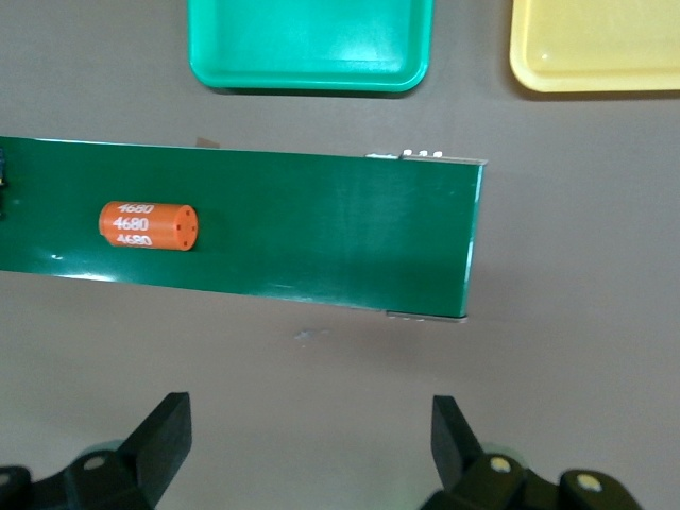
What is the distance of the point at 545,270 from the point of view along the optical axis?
0.46 meters

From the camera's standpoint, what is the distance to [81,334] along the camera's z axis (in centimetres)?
55.4

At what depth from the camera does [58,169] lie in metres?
0.43

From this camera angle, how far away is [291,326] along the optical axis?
1.679ft

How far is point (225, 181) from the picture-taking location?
41.1cm

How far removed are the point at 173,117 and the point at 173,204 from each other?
0.13 meters

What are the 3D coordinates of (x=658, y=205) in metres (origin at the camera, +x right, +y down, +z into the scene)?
(0.332, -0.054, 0.429)

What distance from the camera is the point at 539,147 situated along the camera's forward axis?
1.419 ft

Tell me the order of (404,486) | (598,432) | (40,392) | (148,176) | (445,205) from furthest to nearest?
1. (40,392)
2. (404,486)
3. (598,432)
4. (148,176)
5. (445,205)

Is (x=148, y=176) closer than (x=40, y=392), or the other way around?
(x=148, y=176)

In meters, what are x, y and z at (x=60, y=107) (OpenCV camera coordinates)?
(-0.342, -0.180, 0.493)

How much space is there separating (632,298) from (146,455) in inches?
19.91

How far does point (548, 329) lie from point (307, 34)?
1.398 ft

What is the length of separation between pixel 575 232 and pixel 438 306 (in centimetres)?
17.9

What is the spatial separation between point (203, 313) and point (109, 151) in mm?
218

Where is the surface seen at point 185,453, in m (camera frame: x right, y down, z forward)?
(-0.057, 0.071, 0.147)

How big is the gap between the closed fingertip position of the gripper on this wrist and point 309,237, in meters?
0.26

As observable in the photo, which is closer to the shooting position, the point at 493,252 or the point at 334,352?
the point at 493,252

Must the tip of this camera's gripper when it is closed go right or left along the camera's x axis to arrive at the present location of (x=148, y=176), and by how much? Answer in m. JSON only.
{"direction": "left", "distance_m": 0.189}

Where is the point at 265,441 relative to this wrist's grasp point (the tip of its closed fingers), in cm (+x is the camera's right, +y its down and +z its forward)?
(-9.4, 19.0, 39.0)

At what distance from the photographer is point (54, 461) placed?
0.61 metres

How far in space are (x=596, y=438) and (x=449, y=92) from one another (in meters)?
0.44

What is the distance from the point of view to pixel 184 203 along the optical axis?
422 millimetres

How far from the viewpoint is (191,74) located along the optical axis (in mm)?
465

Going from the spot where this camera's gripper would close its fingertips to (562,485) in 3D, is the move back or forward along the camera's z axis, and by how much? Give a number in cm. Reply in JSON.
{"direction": "back", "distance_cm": 6.6}

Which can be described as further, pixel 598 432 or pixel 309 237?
pixel 598 432

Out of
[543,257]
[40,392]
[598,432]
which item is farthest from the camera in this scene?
[40,392]
